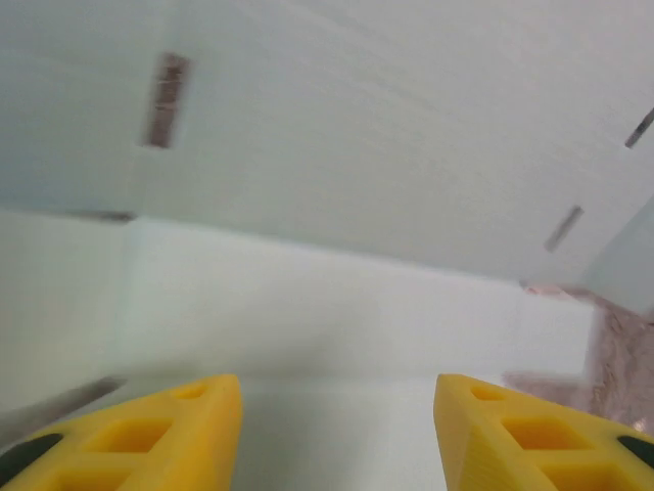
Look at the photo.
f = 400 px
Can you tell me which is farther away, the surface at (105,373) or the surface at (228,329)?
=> the surface at (228,329)
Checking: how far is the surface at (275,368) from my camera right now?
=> 0.127 m
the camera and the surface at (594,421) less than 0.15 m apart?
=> yes
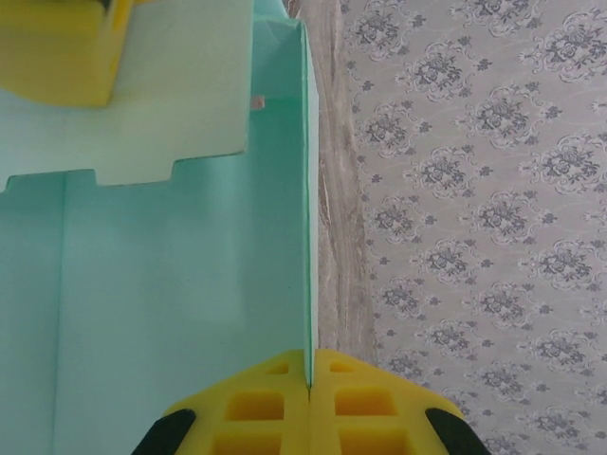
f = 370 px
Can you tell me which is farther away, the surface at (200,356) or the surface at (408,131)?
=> the surface at (408,131)
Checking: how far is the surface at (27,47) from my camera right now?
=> 0.054 m
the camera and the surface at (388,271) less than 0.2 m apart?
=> no
